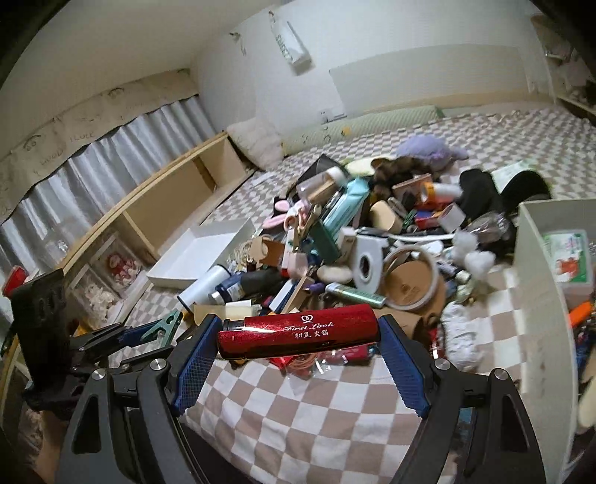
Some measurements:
<question>Report the depth value at the point at (206, 102). Round it. Say it as you would aloud.</question>
<answer>one hundred twenty-two centimetres</answer>
<question>Give me the range from the camera to the point at (301, 153). Round it. Say it as you would aloud.</question>
<answer>one hundred fourteen centimetres</answer>
<question>How far from the checked bed seen at (298, 402) is the point at (380, 358)? Round it. Say it as you would aloud. Answer "N/A" if you can't see it.</question>
<answer>twelve centimetres</answer>
